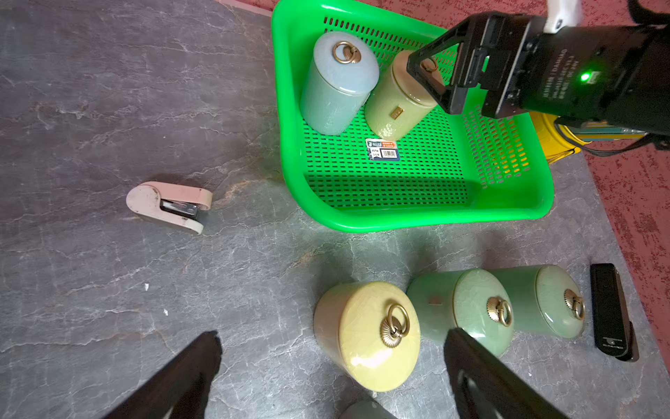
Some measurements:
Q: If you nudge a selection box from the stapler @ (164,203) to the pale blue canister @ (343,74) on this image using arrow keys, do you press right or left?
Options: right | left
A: right
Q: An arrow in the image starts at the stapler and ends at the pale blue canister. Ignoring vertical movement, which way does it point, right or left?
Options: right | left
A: right
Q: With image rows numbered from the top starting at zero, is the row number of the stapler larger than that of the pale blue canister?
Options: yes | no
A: yes
